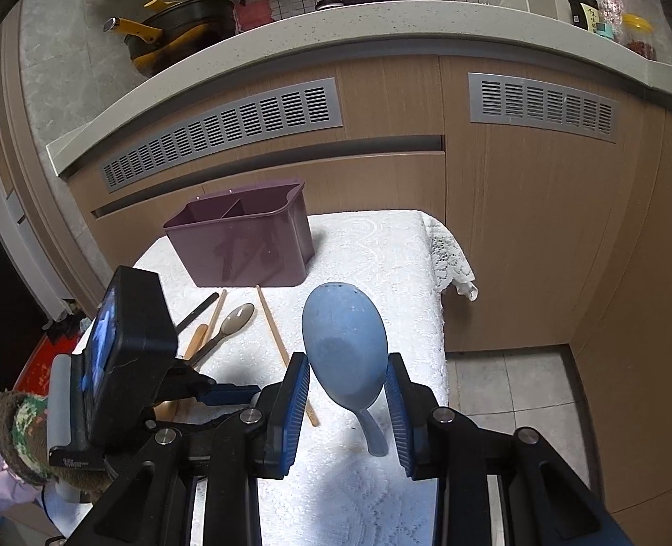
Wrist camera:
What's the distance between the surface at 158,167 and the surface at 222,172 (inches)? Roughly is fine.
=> 6 in
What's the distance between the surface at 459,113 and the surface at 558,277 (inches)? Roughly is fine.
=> 16 in
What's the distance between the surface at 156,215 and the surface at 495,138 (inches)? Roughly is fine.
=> 27 in
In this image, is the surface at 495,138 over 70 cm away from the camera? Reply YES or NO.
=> NO
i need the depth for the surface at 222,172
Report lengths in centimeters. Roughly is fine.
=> 49 cm
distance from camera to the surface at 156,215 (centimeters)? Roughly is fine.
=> 56 cm
